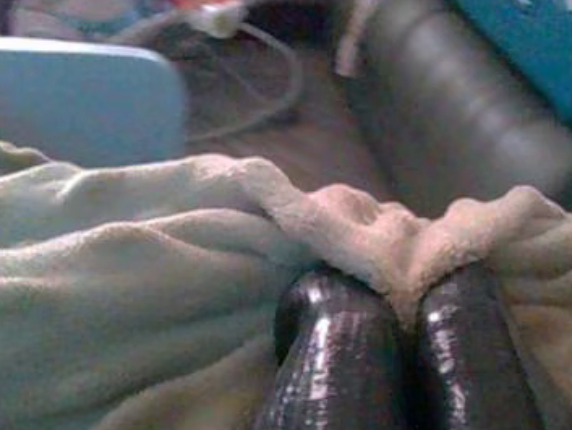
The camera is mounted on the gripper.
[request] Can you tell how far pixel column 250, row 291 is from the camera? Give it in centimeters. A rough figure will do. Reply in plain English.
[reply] From where the picture was taken, pixel column 250, row 291 is about 10 centimeters away.
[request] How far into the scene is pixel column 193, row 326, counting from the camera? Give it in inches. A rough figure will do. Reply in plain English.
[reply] From where the picture was taken, pixel column 193, row 326 is about 4 inches away.
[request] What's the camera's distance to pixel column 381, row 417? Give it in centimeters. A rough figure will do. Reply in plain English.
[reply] The distance from the camera to pixel column 381, row 417 is 6 centimeters.
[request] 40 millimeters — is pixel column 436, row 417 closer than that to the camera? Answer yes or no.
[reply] No
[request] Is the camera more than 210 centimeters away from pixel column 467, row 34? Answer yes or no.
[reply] No
